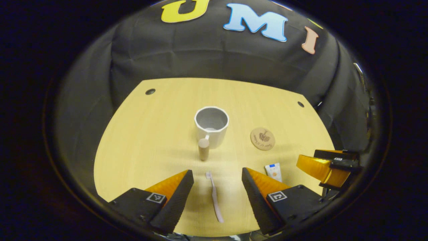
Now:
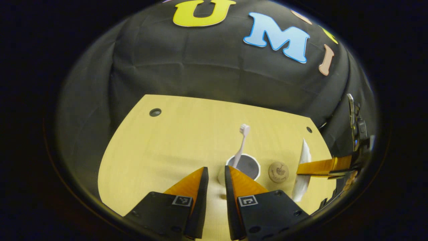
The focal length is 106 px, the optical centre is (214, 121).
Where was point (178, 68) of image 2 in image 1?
[169, 55]
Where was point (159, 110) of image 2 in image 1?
[153, 90]
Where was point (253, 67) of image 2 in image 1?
[235, 48]
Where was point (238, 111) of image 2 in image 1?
[223, 86]
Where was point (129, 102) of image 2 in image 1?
[129, 91]
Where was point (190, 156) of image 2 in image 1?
[177, 120]
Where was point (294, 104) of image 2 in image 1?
[282, 81]
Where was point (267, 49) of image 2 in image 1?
[246, 32]
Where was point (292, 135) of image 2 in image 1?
[278, 106]
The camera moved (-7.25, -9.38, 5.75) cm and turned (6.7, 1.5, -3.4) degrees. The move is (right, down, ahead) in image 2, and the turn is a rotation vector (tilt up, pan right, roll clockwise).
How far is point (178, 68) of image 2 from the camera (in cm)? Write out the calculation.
Match in image 1: (169, 55)
Lens distortion: too large to triangulate
Estimated depth ≈ 48.6 cm
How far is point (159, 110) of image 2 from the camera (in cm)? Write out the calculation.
Match in image 1: (153, 90)
Lens distortion: too large to triangulate
Estimated depth ≈ 43.9 cm
